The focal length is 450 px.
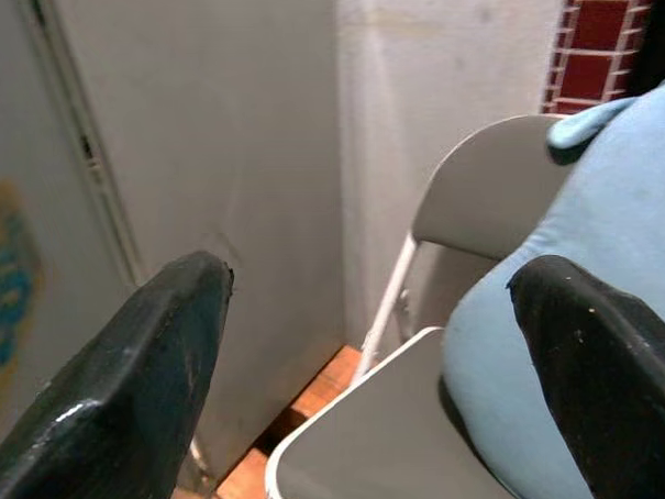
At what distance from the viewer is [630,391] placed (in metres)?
0.065

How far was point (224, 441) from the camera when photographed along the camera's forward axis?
2.568ft

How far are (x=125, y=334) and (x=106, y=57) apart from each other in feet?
1.478

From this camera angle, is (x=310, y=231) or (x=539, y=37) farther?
(x=310, y=231)

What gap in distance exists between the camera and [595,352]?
0.237 ft

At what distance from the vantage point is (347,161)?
32.89 inches

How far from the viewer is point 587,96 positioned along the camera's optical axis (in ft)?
1.690

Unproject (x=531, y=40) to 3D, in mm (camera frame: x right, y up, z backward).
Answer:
(249, 262, -545)

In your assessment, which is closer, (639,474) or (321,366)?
(639,474)

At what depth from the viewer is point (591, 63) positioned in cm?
49.9

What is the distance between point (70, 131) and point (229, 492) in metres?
0.652

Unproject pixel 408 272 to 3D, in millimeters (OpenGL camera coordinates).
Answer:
(118, -35, -691)

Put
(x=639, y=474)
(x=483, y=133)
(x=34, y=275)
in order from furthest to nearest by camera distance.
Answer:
1. (x=483, y=133)
2. (x=34, y=275)
3. (x=639, y=474)

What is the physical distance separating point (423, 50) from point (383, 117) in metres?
0.130

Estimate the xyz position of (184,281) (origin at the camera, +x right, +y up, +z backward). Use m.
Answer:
(-0.026, -0.006, -0.078)

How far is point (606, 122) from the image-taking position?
0.443m

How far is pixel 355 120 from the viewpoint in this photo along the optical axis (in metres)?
0.781

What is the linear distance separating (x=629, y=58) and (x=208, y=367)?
58.7cm

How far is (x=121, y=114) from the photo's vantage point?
451 millimetres

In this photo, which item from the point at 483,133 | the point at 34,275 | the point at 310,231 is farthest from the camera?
the point at 310,231

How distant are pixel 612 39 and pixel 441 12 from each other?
228 mm

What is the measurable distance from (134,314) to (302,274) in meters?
0.782

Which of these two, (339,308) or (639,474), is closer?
(639,474)
